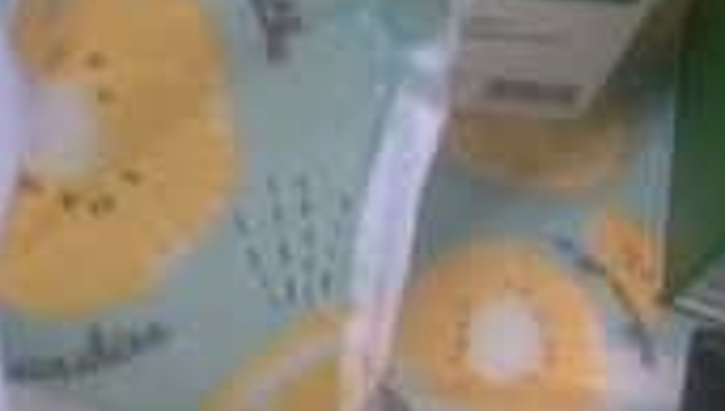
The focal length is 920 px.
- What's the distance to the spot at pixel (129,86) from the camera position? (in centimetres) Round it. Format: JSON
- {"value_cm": 13}
